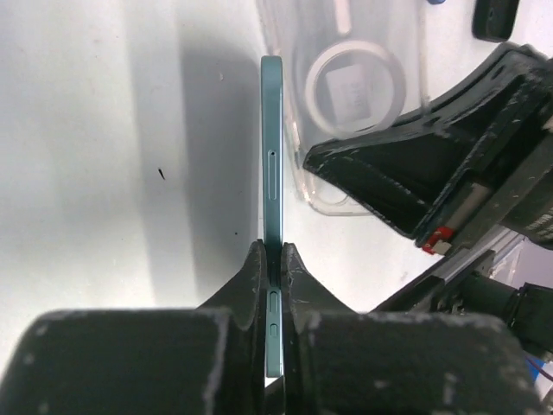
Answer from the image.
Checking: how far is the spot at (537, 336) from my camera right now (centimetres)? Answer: 41.0 cm
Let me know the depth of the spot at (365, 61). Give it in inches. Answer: 9.4 in
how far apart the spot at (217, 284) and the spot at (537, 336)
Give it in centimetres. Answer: 42.3 cm
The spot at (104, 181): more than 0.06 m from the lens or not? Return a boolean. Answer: true
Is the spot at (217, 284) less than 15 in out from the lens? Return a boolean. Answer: true
